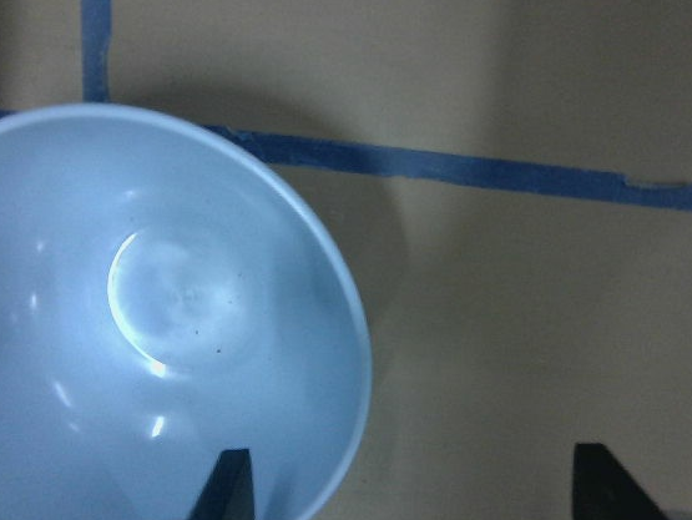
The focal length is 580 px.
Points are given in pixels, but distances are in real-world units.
[request] how far apart the point at (18, 476) and the point at (413, 8)
Tell me briefly.
[reply] 0.192 m
[request] Tell me the distance from the camera to the point at (18, 476). Answer in a sentence.
[reply] I'd say 0.185 m.
[request] Looking at this photo, what's the depth of the point at (135, 496)? Tell me briefly.
[reply] Close to 0.197 m.
[request] please estimate depth for the point at (413, 8)
Answer in a sentence.
[reply] It's 0.178 m away.
[request] So which is further, the point at (383, 343) or the point at (267, 180)? Tell me briefly.
[reply] Farther: the point at (383, 343)
